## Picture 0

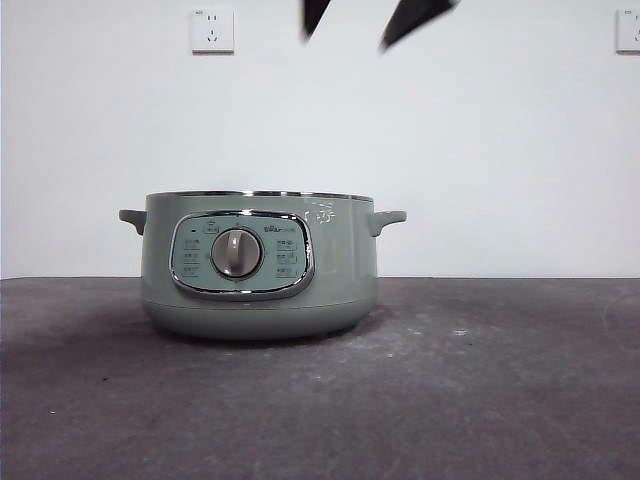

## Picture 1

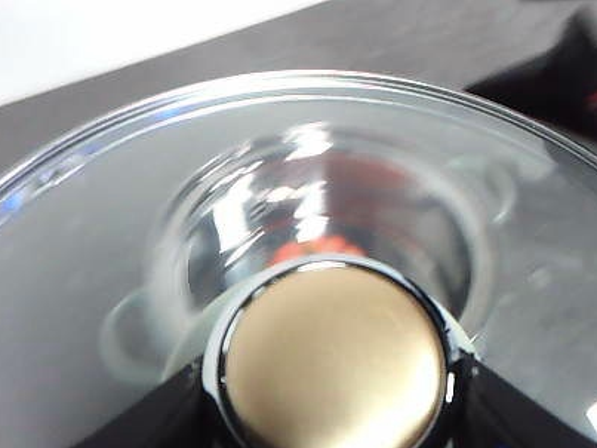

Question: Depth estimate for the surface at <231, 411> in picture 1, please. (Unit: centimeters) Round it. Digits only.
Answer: 10

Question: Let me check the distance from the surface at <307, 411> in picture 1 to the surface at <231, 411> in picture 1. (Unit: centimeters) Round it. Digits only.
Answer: 1

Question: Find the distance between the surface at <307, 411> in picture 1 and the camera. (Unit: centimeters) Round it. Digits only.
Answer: 10

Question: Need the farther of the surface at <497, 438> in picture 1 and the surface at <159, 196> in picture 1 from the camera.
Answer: surface at <159, 196> in picture 1

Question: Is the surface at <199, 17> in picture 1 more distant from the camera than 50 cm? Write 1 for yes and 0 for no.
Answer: 1

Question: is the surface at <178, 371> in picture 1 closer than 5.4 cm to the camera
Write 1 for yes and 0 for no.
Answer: 0

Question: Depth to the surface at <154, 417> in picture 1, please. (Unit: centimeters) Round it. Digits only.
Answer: 10

